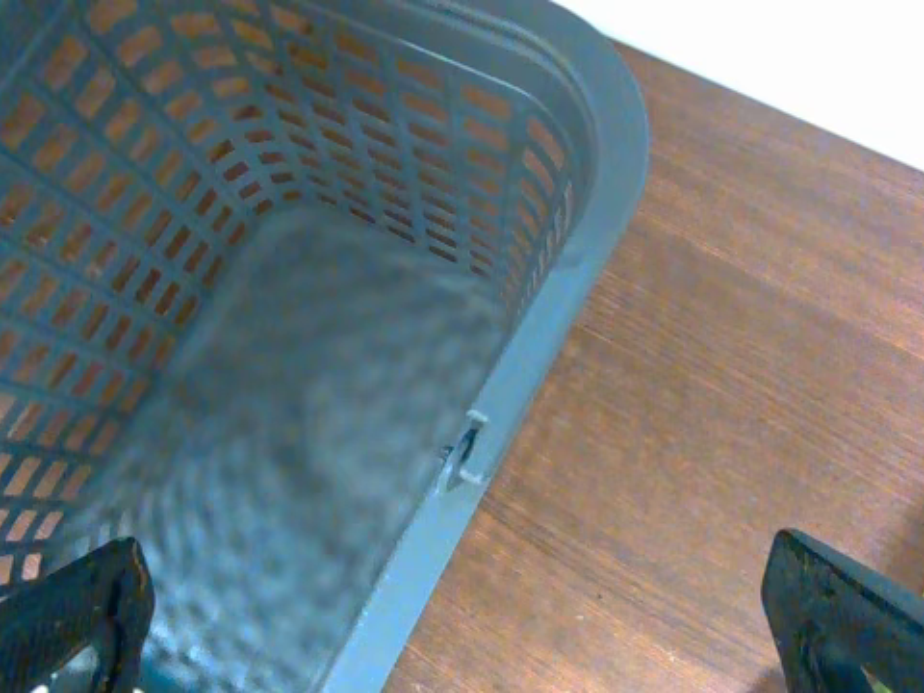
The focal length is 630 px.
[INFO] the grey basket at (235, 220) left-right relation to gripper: Left
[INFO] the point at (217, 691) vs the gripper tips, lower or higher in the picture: Lower
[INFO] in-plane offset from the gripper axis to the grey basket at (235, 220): 6.9 inches left, 2.0 inches down
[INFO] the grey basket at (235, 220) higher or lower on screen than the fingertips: Higher
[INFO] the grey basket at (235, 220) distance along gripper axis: 15.8 inches
